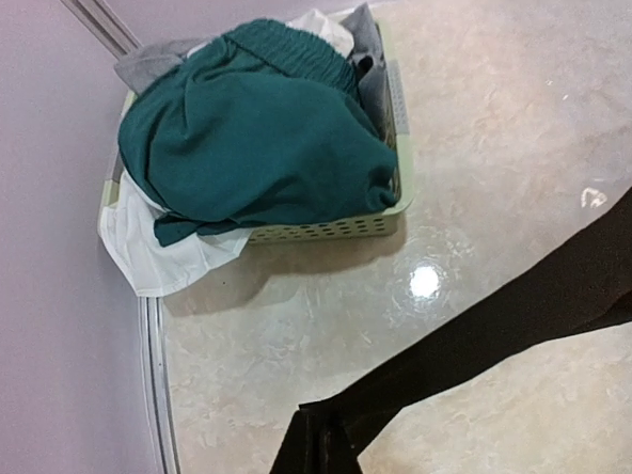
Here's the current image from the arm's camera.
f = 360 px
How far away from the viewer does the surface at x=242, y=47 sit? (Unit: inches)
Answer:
10.2 inches.
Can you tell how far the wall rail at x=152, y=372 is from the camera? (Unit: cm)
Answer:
36.3 centimetres.
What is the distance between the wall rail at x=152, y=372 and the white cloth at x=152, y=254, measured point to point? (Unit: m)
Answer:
0.173 metres.
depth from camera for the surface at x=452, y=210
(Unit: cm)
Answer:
32.6 centimetres.
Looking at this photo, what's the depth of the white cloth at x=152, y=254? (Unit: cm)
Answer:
27.3 centimetres.
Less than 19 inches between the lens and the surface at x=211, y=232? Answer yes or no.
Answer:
Yes.
